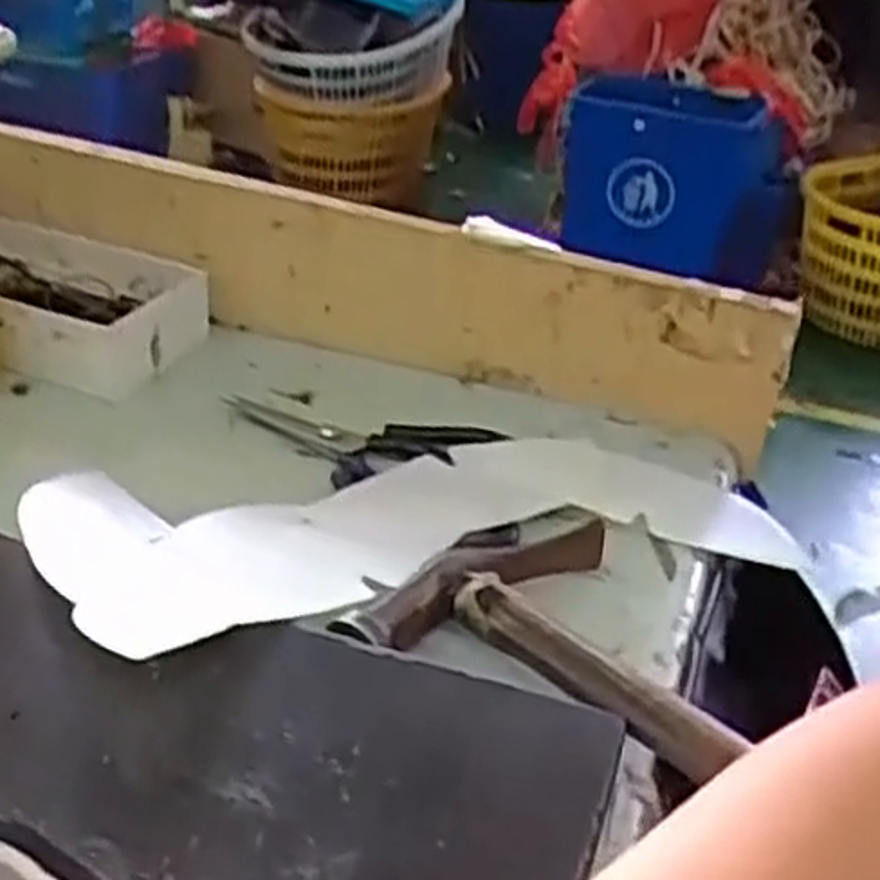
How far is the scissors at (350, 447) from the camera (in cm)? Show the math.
Opposite edges: (223, 400), (511, 438)
Actual span across the line of sight ≈ 15.1 cm
Span in the image = sqrt((511 - 223)^2 + (438 - 400)^2) = 290 px
Focal length ≈ 1160 px
Distance = focal length * actual span / span in the image = 1160 * 15.1 / 290 = 60.4 cm
